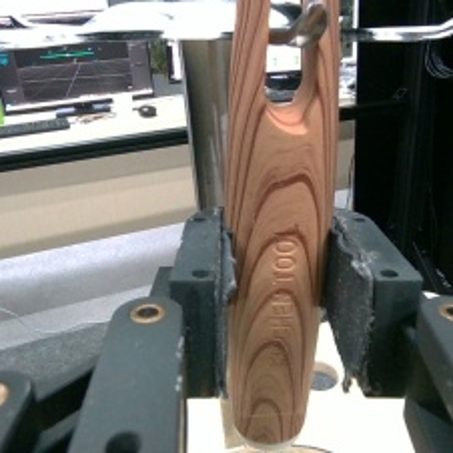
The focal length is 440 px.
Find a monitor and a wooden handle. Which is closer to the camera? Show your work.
Monitor: at (65, 77), depth ≈ 170.9 cm
Wooden handle: at (283, 135), depth ≈ 9.2 cm
Compare the depths: 9.2 < 170.9
Answer: wooden handle
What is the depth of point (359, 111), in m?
1.296
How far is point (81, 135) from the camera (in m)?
1.350
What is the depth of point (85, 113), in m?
1.697
